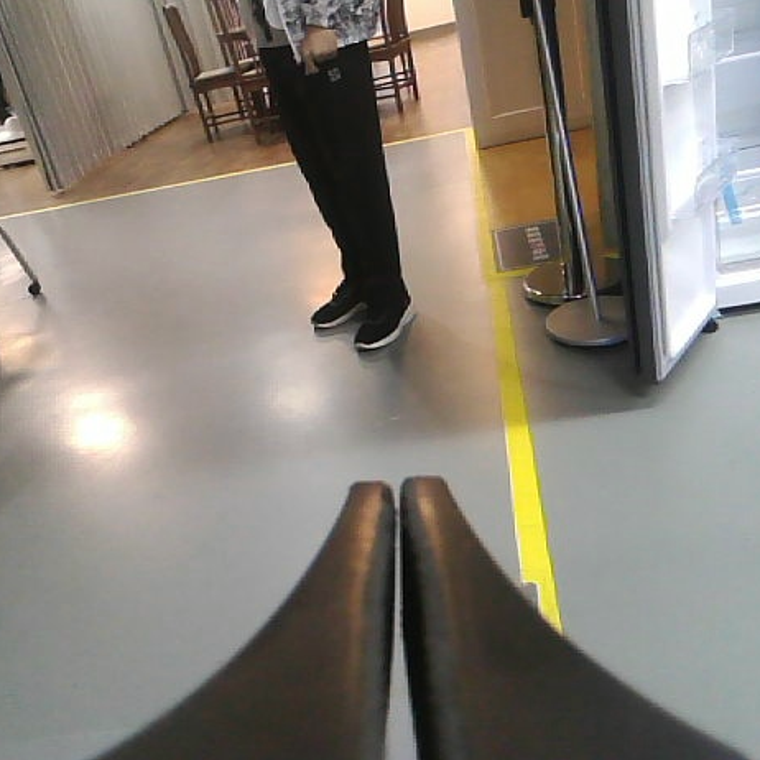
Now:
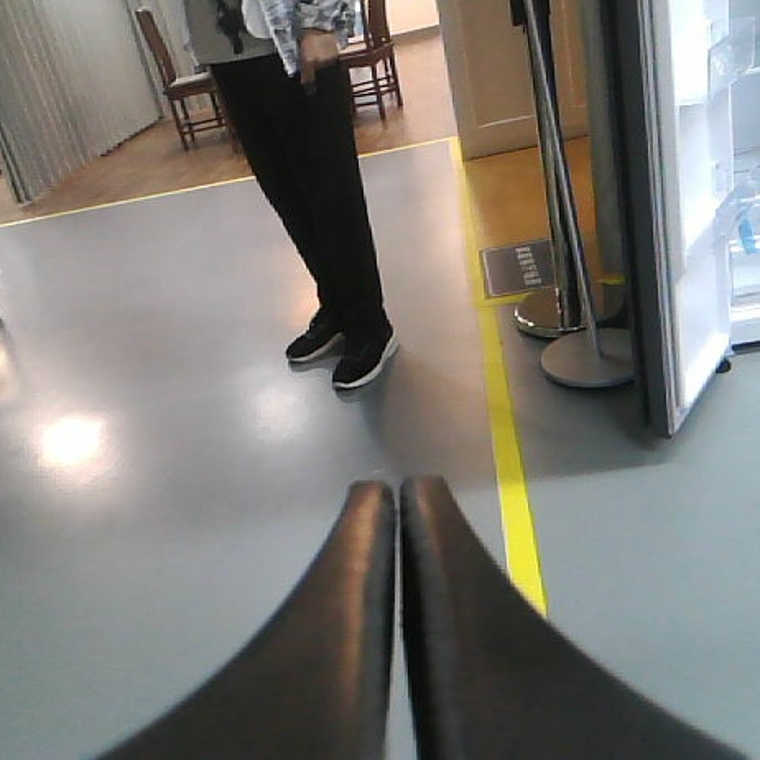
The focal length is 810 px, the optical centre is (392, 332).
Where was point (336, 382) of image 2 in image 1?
[358, 343]
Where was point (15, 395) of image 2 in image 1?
[60, 361]
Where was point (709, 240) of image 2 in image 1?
[693, 205]
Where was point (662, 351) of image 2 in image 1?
[650, 305]
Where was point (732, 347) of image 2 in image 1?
[719, 310]
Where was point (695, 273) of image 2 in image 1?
[681, 235]
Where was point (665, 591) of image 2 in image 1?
[647, 507]
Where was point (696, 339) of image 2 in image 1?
[683, 298]
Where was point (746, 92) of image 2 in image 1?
[736, 79]
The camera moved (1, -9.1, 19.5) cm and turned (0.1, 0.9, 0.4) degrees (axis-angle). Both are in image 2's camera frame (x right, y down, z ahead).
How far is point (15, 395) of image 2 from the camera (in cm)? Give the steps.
Match in image 1: (60, 361)
Lens distortion: small
Without the rotation = (60, 361) rotated by (-0.1, -0.9, -0.4) degrees = (45, 365)
Parallax in x = 45 − 15 = 30 px
Pixels from centre = 45 − 392 = -347 px
Depth = (focal length × move right − pixels from centre × move ahead) ÷ parallax = (810 × 1 − (-347) × 19.5) ÷ 30 = (810 − (-6766.5)) ÷ 30 = 7576.5 ÷ 30 = 252.6 cm
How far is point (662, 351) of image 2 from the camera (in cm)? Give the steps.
Match in image 1: (650, 305)
Lens distortion: small
Without the rotation = (650, 305) rotated by (-0.1, -0.9, -0.4) degrees = (636, 305)
Parallax in y = 305 − 351 = -46 px
Pixels from centre = 305 − 332 = -27 px
Depth = (focal length × move down − pixels from centre × move ahead) ÷ parallax = (810 × (-9.1) − (-27) × 19.5) ÷ (-46) = (-7371 − (-526.5)) ÷ (-46) = -6844.5 ÷ (-46) = 148.8 cm
